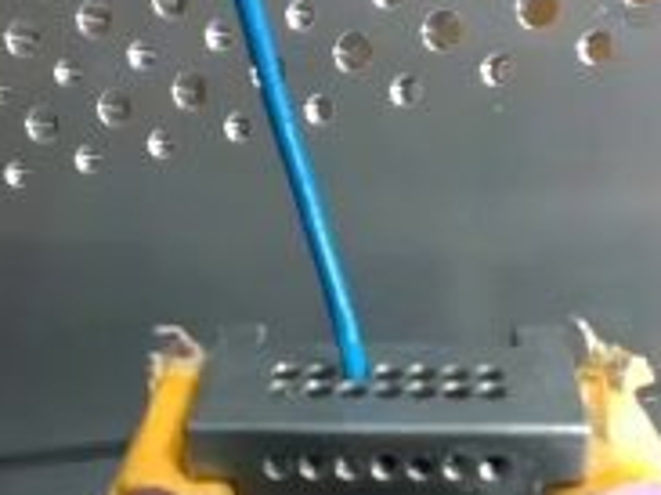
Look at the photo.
Question: Depth reading at the grey connector near (384, 428)? Answer in cm. No need to be exact. Don't use digits.
Answer: eleven centimetres

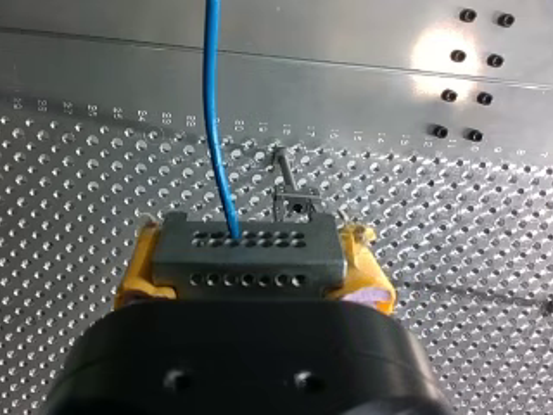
Question: Depth reading at the perforated table near (12, 217)? Answer in cm. No need to be exact. Don't use digits.
Answer: forty-seven centimetres

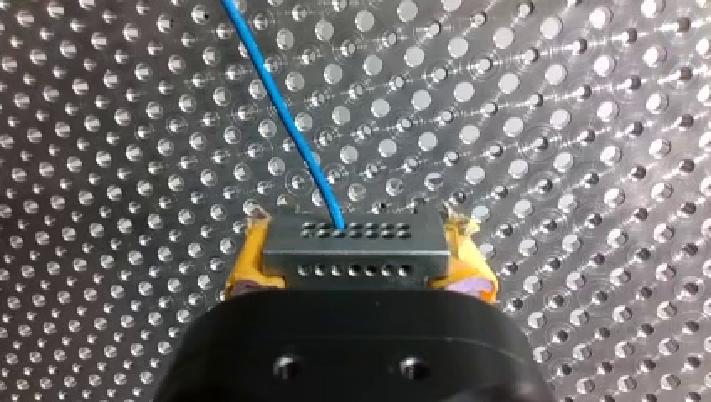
Question: Depth reading at the grey connector near (352, 247)? Answer in cm. No need to be exact. Don't use digits.
Answer: eleven centimetres

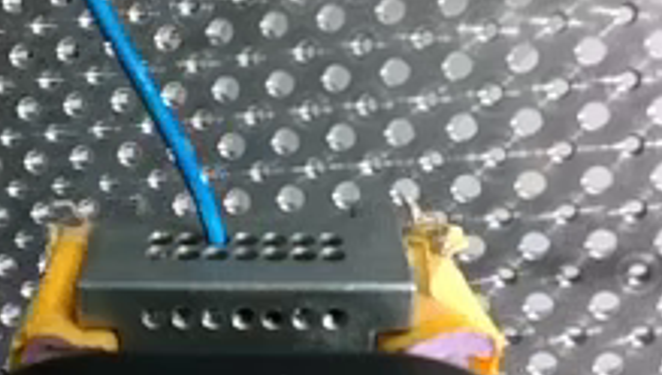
Question: Depth reading at the grey connector near (237, 294)? Answer in cm. No need to be exact. Don't use digits.
Answer: eleven centimetres

